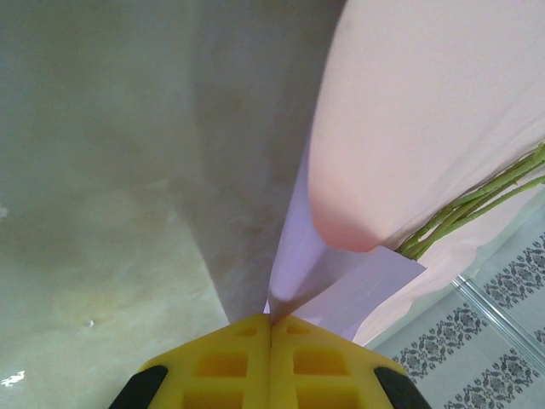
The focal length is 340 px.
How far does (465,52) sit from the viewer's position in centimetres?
11.7

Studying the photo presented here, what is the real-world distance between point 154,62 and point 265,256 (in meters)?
0.096

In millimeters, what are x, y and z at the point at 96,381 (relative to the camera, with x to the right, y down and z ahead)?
(-72, 73, 140)

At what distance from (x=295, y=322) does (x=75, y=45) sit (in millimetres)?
73

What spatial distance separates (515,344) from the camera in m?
0.783

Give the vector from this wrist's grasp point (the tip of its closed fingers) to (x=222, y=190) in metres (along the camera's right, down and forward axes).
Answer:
(-0.014, -0.039, 0.006)

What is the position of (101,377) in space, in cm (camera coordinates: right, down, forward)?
(-6.9, 7.1, 13.9)

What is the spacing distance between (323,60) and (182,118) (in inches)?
1.54

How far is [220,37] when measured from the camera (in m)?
0.067

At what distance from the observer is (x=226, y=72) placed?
73 mm

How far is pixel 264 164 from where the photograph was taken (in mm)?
101

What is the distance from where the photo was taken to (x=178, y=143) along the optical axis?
7.9 cm

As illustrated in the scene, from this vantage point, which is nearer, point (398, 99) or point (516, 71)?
point (398, 99)

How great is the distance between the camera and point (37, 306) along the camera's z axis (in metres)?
0.091

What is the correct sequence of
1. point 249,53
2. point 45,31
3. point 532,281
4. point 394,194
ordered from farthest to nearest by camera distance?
point 532,281, point 394,194, point 249,53, point 45,31

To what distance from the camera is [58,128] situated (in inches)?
2.44

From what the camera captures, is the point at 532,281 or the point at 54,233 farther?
the point at 532,281

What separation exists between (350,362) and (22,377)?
0.360 feet

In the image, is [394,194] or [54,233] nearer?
[54,233]

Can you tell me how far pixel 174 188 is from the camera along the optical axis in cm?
8.8

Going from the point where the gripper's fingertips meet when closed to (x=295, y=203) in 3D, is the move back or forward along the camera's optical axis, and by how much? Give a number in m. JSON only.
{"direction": "forward", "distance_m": 0.032}

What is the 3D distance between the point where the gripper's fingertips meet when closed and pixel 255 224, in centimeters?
4.0

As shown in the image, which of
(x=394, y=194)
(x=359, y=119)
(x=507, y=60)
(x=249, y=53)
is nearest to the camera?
(x=249, y=53)

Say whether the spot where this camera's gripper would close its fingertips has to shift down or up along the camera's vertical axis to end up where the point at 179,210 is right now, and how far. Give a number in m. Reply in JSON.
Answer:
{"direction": "up", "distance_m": 0.033}

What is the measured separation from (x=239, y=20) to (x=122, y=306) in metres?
0.095

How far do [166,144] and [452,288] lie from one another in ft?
3.075

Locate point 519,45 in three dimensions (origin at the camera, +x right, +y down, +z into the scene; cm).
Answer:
(10.3, -6.6, 13.5)
